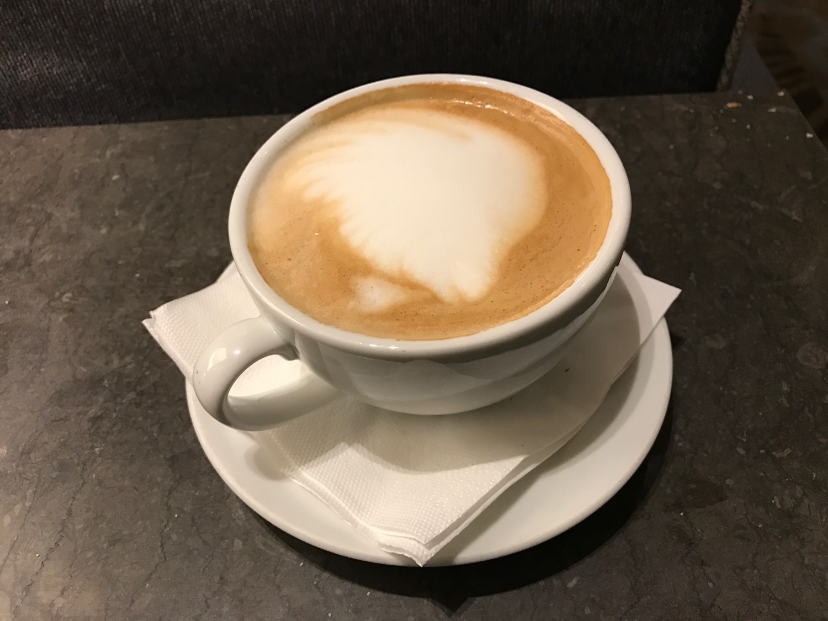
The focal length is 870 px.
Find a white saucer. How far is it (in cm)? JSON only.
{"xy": [500, 519], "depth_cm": 25.9}
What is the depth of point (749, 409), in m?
0.301
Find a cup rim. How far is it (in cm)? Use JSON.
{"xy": [453, 342], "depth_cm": 23.4}
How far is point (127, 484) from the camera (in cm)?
29.9
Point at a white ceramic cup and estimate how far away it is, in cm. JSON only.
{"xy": [398, 359], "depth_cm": 23.6}
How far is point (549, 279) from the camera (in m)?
0.256
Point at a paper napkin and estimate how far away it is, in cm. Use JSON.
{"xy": [422, 451], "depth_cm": 27.6}
